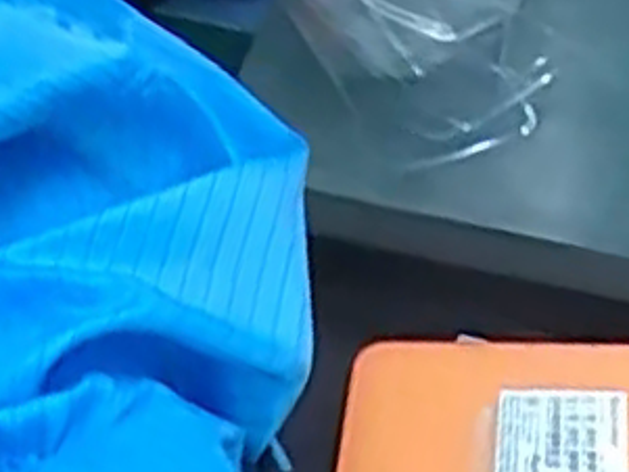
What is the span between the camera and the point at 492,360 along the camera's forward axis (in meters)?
0.383

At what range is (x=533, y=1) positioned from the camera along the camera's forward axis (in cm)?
53.7

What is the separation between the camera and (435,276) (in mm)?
404

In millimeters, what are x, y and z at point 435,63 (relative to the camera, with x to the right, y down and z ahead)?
(47, -67, 505)

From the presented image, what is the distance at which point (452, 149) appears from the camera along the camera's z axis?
1.585ft

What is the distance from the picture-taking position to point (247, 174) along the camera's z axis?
12.17 inches

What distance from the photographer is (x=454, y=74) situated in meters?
0.504

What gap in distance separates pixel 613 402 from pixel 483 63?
182 millimetres

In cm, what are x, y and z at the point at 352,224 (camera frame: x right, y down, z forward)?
(1.2, -0.4, 41.0)

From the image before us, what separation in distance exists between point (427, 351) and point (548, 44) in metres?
0.188

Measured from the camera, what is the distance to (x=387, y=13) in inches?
20.63

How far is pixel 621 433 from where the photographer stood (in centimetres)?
35.7

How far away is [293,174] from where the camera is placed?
0.312 meters

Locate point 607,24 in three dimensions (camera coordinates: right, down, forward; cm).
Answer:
(12.2, -8.8, 53.6)

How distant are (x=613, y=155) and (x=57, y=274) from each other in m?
0.270
